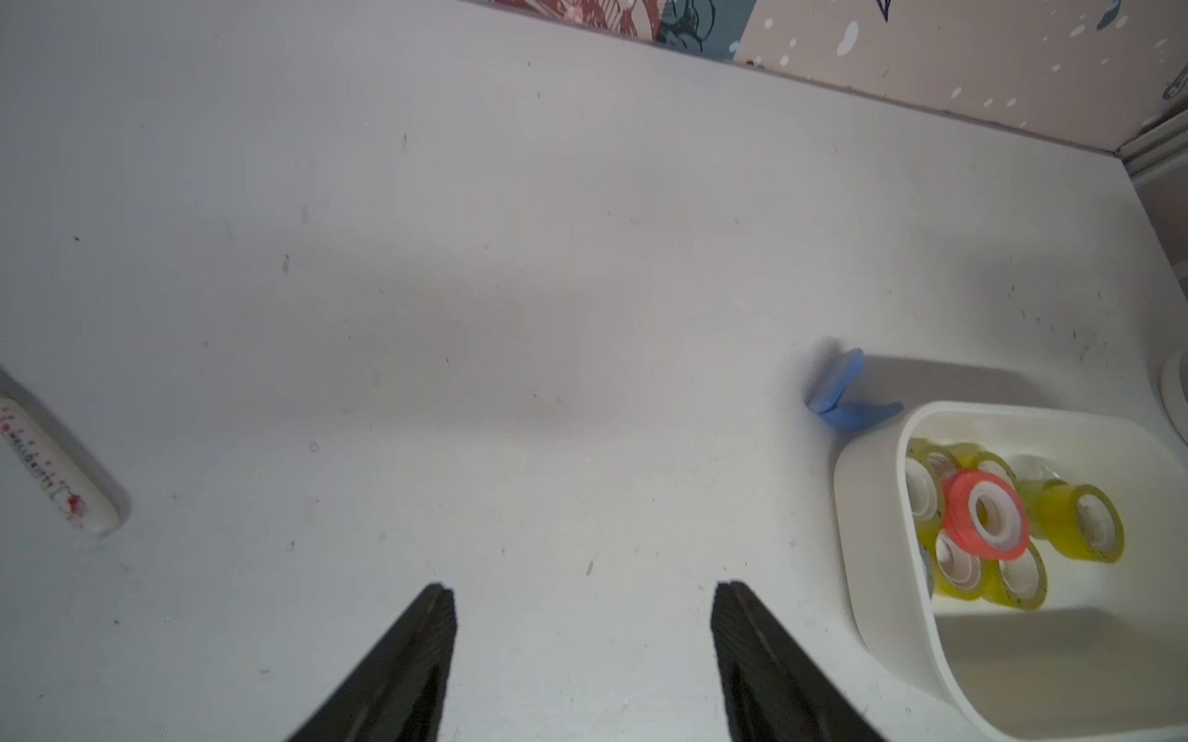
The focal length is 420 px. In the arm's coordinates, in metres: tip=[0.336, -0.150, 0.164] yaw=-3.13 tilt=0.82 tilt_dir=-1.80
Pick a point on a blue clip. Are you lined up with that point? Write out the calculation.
Blue clip: at (854, 416)
Going straight down, the gripper lands at: (522, 546)
Offset right in the image ≈ 0.224 m
Offset up in the image ≈ 0.074 m
Image right, in the arm's axes = (cos(yaw), sin(yaw)) = (cos(-3.13), sin(-3.13)) = (-1.000, -0.012)
Image up, in the arm's axes = (-sin(yaw), cos(yaw)) = (0.012, -1.000)
Move = offset right × image right + offset up × image up = 0.224 × (-1.000, -0.012) + 0.074 × (0.012, -1.000) = (-0.223, -0.077) m
Target = tip + move = (0.336, -0.150) + (-0.223, -0.077) = (0.113, -0.227) m
Length of the move = √((-0.223)² + (-0.077)²) = 0.236 m
Lined up (within 0.02 m)? 0.236 ≥ 0.02, so no
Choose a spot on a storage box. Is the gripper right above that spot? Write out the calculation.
Storage box: at (874, 546)
Going straight down, the gripper lands at: (522, 546)
Offset right in the image ≈ 0.201 m
Offset up in the image ≈ -0.002 m
Image right, in the arm's axes = (cos(yaw), sin(yaw)) = (cos(-3.13), sin(-3.13)) = (-1.000, -0.012)
Image up, in the arm's axes = (-sin(yaw), cos(yaw)) = (0.012, -1.000)
Move = offset right × image right + offset up × image up = 0.201 × (-1.000, -0.012) + (-0.002) × (0.012, -1.000) = (-0.201, 0.000) m
Target = tip + move = (0.336, -0.150) + (-0.201, 0.000) = (0.135, -0.150) m
Length of the move = √((-0.201)² + 0.000²) = 0.201 m
Lined up (within 0.02 m)? 0.201 ≥ 0.02, so no
